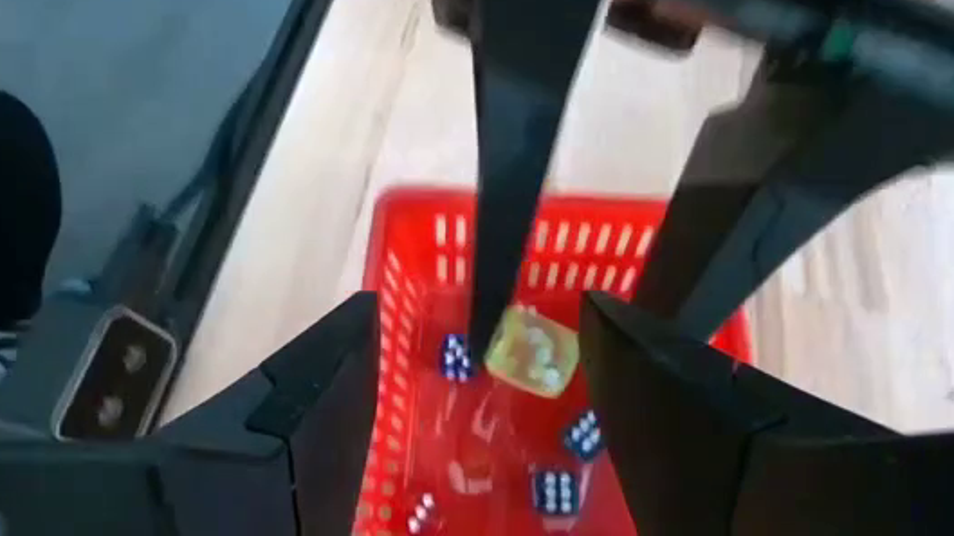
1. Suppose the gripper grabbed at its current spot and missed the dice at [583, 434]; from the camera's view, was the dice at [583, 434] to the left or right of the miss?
right
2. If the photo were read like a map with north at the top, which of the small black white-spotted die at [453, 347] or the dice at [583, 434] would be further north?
the small black white-spotted die
